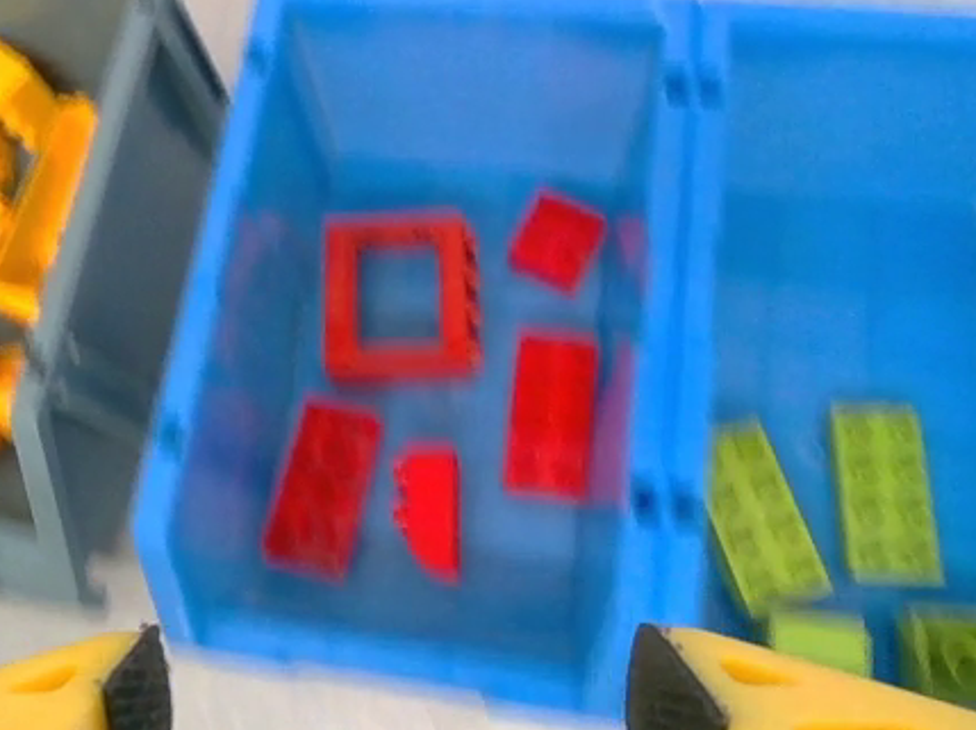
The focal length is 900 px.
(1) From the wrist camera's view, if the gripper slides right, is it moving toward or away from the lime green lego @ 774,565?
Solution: toward
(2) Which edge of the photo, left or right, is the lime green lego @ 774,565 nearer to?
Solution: right
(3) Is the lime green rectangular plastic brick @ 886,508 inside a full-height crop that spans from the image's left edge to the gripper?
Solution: no
